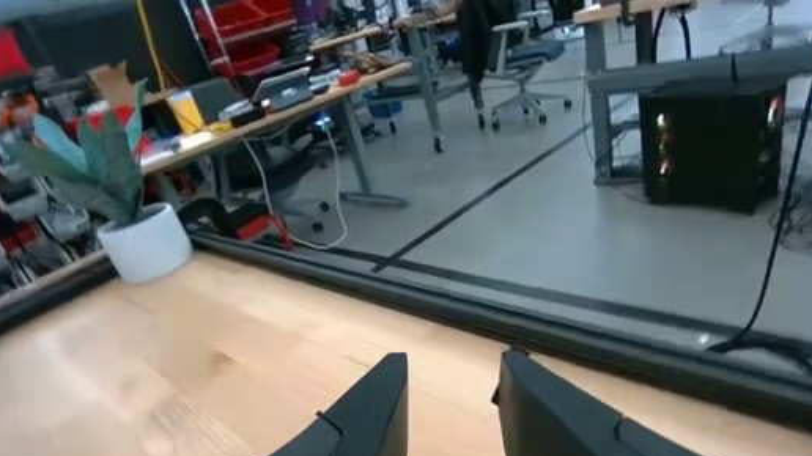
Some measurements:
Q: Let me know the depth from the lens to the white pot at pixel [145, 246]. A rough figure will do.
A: 0.64 m
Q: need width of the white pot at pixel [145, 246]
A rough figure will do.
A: 0.10 m
